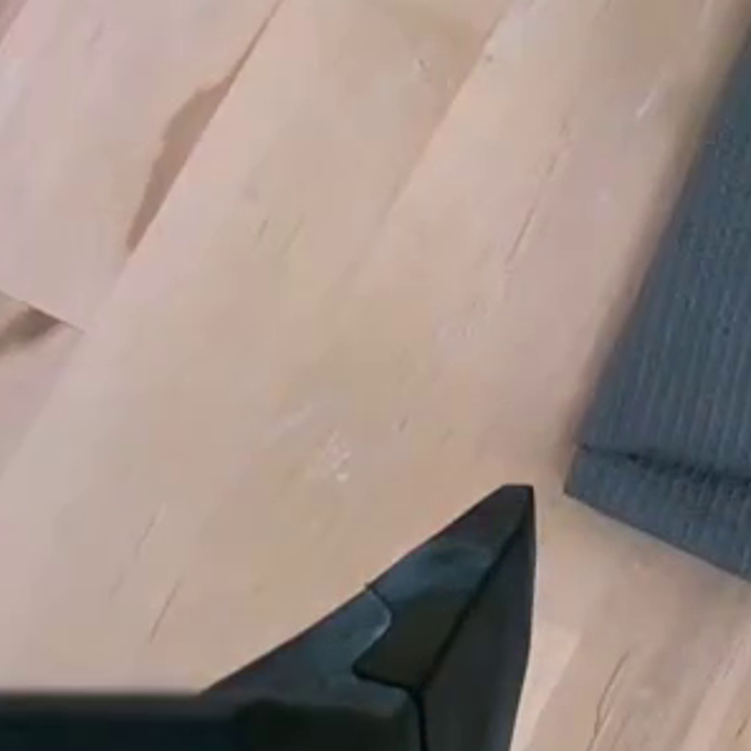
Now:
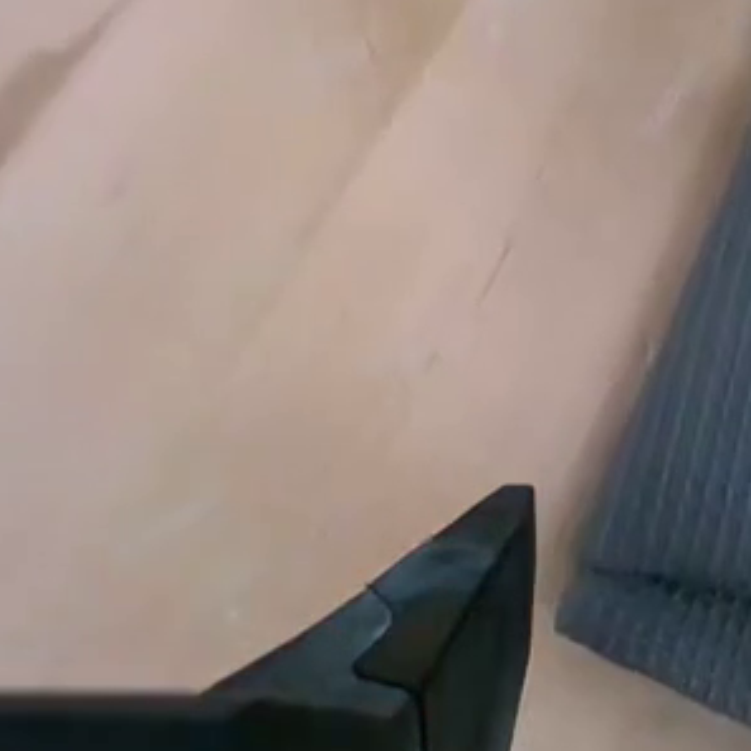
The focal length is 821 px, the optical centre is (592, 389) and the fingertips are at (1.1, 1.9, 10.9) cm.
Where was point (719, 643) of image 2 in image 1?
[681, 503]
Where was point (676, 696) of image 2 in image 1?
[654, 539]
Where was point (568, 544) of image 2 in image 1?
[575, 430]
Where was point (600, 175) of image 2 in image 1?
[598, 157]
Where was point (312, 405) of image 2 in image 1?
[389, 339]
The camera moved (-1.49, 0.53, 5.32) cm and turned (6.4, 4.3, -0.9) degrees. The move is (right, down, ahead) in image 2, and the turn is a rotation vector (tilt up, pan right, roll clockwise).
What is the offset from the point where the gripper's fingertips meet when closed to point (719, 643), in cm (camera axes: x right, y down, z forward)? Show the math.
Match in image 1: (681, 503)
Lens distortion: small
With the camera's turn undone = (681, 503) rotated by (-6.4, -4.3, 0.9) degrees = (618, 598)
Disparity in x = 618 - 719 = -101 px
Pixels from centre = 618 - 592 = 26 px
Depth = (focal length · move right - pixels from centre · move ahead) / disparity = (821 · (-1.49) - 26 · 5.32) / (-101) = (-1223.29 - 138.32) / (-101) = -1361.61 / (-101) = 13.5 cm
Right of the camera = (x - centre x) · depth / focal length = (719 - 592) · 13.5 / 821 = 2.1 cm
Down from the camera = (y - centre y) · depth / focal length = (643 - 389) · 13.5 / 821 = 4.2 cm
From the fingertips = (right, down, depth) - fingertips = (2.1, 4.2, 13.5) - (1.1, 1.9, 10.9) = (1.0, 2.3, 2.6) cm
Between the fingers? no
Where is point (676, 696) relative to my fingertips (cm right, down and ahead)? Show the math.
Match in image 1: (654, 539)
Lens distortion: small
With the camera's turn undone = (654, 539) rotated by (-6.4, -4.3, 0.9) degrees = (590, 636)
Disparity in x = 590 - 676 = -86 px
Pixels from centre = 590 - 592 = -2 px
Depth = (focal length · move right - pixels from centre · move ahead) / disparity = (821 · (-1.49) - (-2) · 5.32) / (-86) = (-1223.29 - (-10.64)) / (-86) = -1212.65 / (-86) = 14.1 cm
Right of the camera = (x - centre x) · depth / focal length = (676 - 592) · 14.1 / 821 = 1.4 cm
Down from the camera = (y - centre y) · depth / focal length = (696 - 389) · 14.1 / 821 = 5.3 cm
From the fingertips = (right, down, depth) - fingertips = (1.4, 5.3, 14.1) - (1.1, 1.9, 10.9) = (0.3, 3.4, 3.2) cm
Between the fingers? no
